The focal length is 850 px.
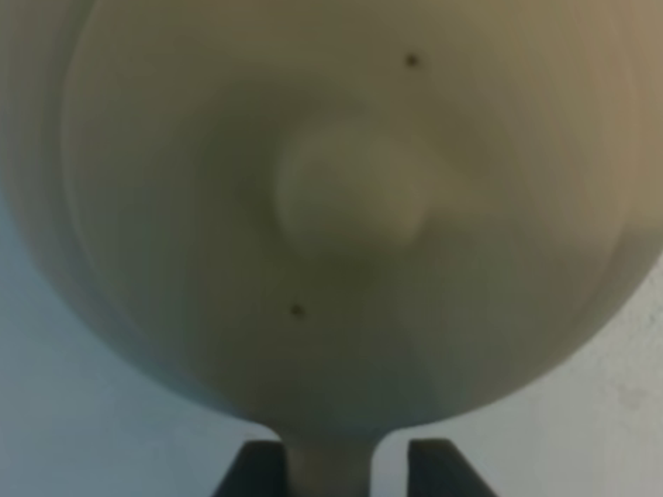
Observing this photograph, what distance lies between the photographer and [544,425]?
0.619 ft

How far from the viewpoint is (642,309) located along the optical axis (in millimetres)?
174

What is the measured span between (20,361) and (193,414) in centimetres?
4.0

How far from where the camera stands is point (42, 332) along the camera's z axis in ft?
0.606

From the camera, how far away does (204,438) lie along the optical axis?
0.194 m

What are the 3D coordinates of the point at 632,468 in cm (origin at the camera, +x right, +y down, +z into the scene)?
(6.7, 4.9, 19.2)

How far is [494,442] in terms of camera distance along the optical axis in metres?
0.190

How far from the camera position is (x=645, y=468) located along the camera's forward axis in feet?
0.631

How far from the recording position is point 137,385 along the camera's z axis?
18.9 centimetres

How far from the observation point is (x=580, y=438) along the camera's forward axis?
190 millimetres

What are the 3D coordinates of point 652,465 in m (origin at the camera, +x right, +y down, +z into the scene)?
(0.071, 0.048, 0.192)

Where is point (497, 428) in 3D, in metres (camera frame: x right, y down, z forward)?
(0.036, 0.039, 0.188)

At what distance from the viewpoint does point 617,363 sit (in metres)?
0.182
